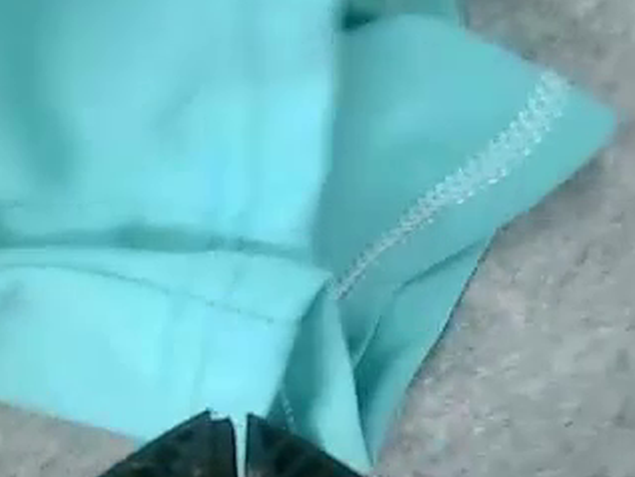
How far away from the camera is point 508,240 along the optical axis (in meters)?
0.189

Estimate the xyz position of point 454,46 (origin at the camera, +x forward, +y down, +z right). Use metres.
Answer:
(0.166, -0.034, 0.024)

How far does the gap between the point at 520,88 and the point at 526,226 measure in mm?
32

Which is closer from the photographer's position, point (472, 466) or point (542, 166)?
point (542, 166)

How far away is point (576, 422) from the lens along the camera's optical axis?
203mm

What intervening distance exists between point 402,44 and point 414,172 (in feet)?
0.076

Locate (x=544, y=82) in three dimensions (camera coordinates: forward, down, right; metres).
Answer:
(0.171, -0.028, 0.042)

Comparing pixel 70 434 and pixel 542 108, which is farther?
pixel 70 434

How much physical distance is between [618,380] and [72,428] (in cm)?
12.2

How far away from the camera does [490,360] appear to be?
0.649 ft

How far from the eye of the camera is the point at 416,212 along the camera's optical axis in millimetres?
175

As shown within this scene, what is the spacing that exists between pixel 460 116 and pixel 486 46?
0.042 feet

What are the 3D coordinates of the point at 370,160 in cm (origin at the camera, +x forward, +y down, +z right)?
(17.1, -1.4, 1.0)

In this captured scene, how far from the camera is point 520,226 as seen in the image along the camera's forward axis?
18.9 cm

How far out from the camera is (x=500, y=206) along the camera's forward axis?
174 mm

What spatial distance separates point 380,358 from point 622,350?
54 millimetres

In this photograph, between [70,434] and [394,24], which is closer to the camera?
[394,24]

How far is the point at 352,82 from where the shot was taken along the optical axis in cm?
16.6

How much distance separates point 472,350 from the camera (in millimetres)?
197

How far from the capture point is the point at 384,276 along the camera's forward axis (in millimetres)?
179

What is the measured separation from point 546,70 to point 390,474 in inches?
3.73
